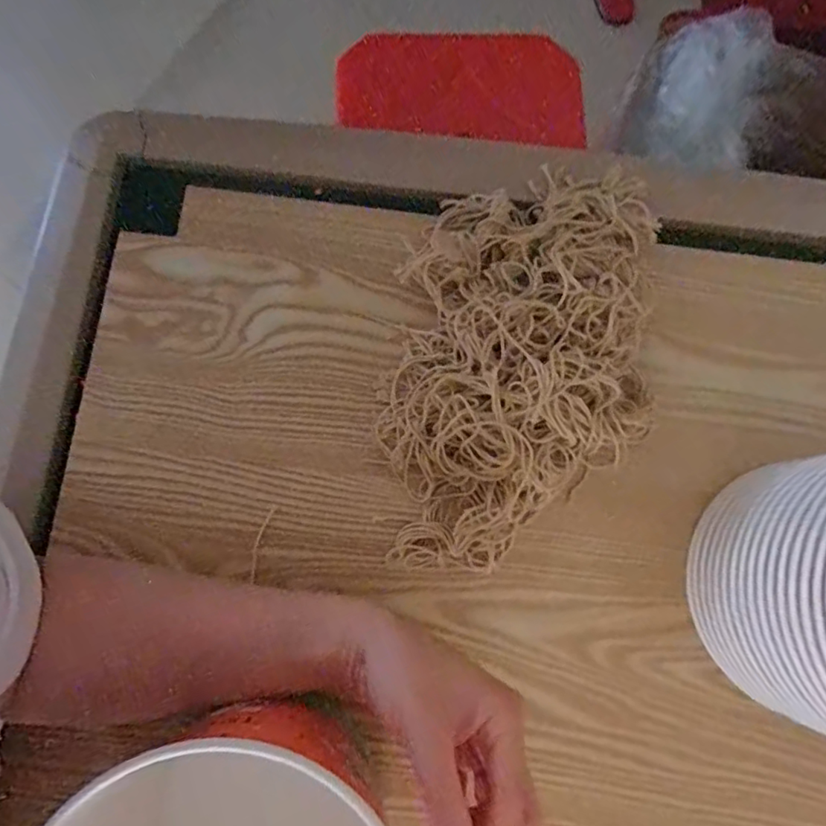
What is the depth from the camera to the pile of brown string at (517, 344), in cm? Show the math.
Edge pixels: (491, 193), (491, 569)
Actual span across the view ≈ 24.3 cm
Span in pixels = 569 − 193 = 376 px
Focal length ≈ 540 px
Distance from the camera = focal length × actual span / span in pixels = 540 × 24.3 / 376 = 34.9 cm
